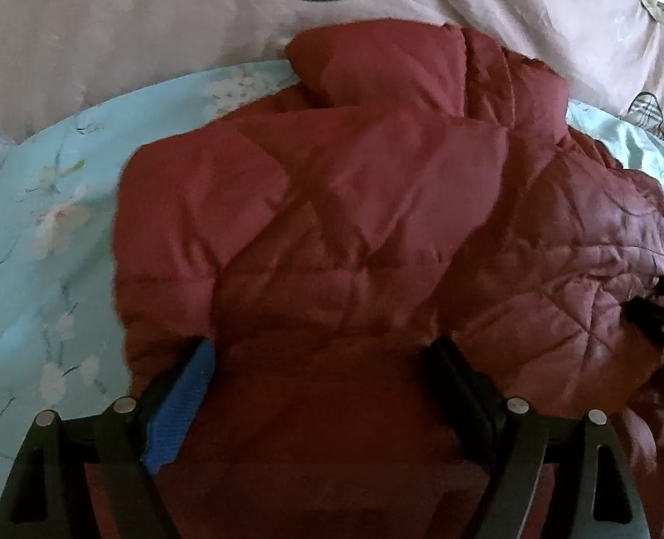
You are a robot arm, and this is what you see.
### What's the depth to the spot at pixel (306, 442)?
3.4 in

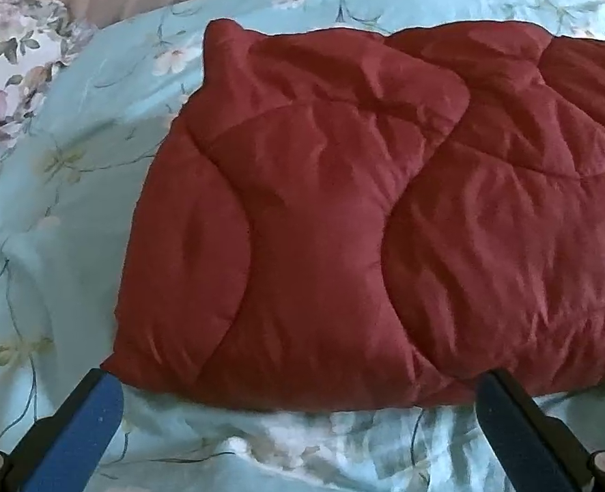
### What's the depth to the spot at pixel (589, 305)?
6.1 in

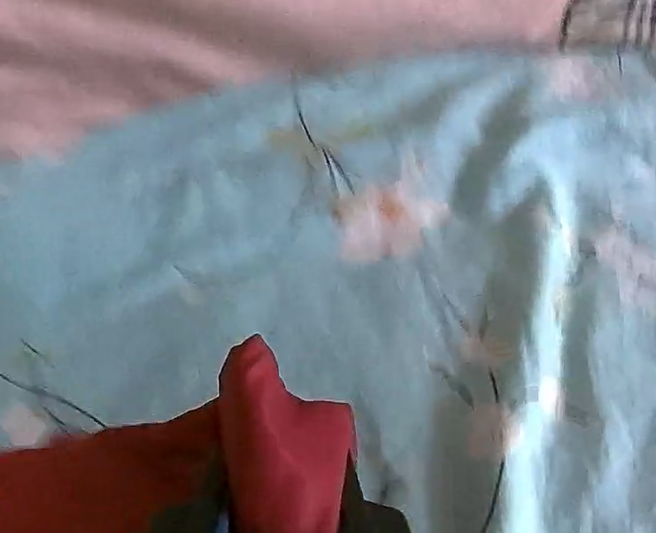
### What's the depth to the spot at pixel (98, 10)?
11.7 in

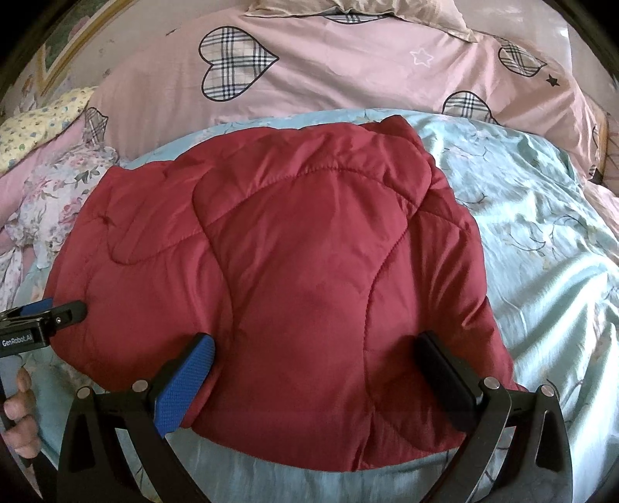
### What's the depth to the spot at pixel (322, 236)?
4.6 in

